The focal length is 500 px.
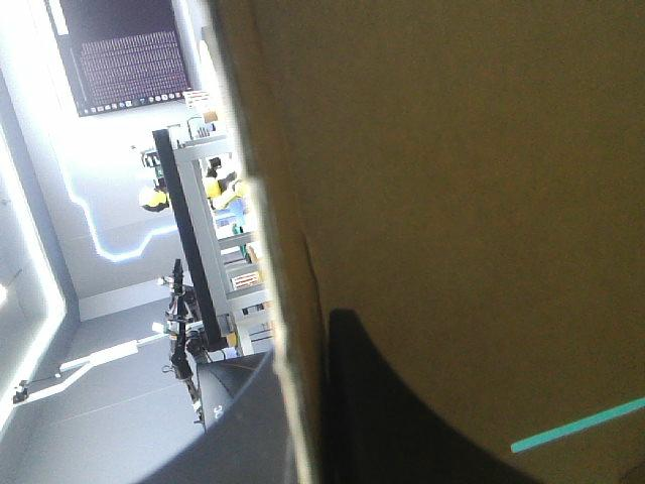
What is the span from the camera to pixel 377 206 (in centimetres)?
13.9

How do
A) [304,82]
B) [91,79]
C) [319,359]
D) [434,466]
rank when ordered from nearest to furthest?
1. [434,466]
2. [319,359]
3. [304,82]
4. [91,79]

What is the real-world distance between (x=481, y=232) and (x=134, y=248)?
4320 millimetres

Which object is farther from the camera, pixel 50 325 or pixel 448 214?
pixel 50 325

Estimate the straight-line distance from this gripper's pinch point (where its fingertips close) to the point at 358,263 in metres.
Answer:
0.03

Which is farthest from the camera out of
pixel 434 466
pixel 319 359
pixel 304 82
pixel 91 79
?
pixel 91 79

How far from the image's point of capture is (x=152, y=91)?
12.082ft

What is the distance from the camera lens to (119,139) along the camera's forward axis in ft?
12.82

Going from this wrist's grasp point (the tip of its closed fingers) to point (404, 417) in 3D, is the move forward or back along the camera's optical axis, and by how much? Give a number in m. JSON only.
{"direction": "back", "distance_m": 0.047}

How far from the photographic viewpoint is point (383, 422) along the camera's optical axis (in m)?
0.07

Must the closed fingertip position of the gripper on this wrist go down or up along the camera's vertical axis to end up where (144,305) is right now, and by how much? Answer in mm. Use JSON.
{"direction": "down", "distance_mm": 713}

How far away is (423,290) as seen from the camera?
0.485 ft

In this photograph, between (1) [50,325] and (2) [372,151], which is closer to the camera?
(2) [372,151]

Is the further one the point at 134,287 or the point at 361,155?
the point at 134,287

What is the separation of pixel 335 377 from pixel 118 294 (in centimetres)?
445.2

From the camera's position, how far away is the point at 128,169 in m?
3.99

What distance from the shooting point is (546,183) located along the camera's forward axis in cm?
14.8

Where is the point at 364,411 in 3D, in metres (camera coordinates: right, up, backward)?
(0.007, -0.029, -0.075)

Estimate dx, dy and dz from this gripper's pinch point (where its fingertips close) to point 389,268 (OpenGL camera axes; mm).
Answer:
(19, 17, -24)

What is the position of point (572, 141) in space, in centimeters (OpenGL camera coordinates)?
(7.5, 2.2, -14.8)

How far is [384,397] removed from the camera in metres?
0.08

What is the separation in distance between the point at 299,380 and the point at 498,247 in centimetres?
8.7

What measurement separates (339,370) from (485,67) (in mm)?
95

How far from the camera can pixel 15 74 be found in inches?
142.61

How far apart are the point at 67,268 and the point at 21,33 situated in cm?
178.9

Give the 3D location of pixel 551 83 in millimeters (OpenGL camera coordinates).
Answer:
(67, 38, -144)

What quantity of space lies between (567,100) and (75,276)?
4473mm
